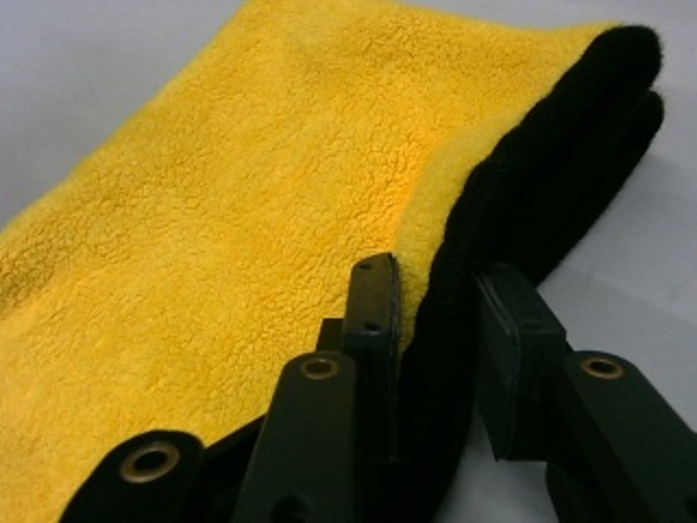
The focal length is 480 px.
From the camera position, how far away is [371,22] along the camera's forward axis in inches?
5.59

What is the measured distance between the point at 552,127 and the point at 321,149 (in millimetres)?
67

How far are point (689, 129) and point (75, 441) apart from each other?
0.171 meters

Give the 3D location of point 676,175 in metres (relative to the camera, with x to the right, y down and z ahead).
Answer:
(0.086, -0.023, 0.116)

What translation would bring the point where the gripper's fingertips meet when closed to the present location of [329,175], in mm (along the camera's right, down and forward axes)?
(-23, -30, 17)

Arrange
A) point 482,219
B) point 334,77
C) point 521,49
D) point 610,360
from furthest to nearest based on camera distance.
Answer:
point 334,77 > point 521,49 > point 482,219 > point 610,360

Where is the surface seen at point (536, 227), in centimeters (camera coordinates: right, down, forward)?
(3.9, -0.7, 9.4)

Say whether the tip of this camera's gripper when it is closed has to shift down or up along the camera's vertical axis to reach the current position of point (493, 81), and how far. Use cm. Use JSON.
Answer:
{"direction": "up", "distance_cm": 5.1}

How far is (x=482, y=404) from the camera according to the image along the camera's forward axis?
8.0 cm

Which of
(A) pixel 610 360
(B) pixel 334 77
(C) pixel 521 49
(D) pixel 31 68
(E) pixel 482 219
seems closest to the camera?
(A) pixel 610 360

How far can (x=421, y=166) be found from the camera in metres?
0.114

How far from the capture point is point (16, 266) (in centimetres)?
14.2

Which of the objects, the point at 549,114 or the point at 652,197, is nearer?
the point at 549,114

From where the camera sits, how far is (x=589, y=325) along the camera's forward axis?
4.22 inches

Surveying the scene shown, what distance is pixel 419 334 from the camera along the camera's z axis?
0.086 meters

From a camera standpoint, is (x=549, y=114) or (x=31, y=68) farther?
(x=31, y=68)

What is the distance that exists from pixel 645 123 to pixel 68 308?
159 mm

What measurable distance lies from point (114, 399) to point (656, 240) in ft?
0.442

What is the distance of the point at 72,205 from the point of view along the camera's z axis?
0.151 metres

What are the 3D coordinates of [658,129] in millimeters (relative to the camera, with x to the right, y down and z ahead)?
(82, -35, 118)

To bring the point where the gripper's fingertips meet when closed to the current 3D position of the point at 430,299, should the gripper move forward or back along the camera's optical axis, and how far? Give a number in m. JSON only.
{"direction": "back", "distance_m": 0.025}

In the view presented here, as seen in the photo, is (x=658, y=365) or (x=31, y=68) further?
(x=31, y=68)

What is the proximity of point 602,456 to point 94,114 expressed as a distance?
0.772 feet

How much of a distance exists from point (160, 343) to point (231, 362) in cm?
2.5

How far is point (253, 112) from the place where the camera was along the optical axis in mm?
157

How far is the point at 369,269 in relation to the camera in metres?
0.093

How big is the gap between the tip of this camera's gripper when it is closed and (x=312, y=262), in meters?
0.028
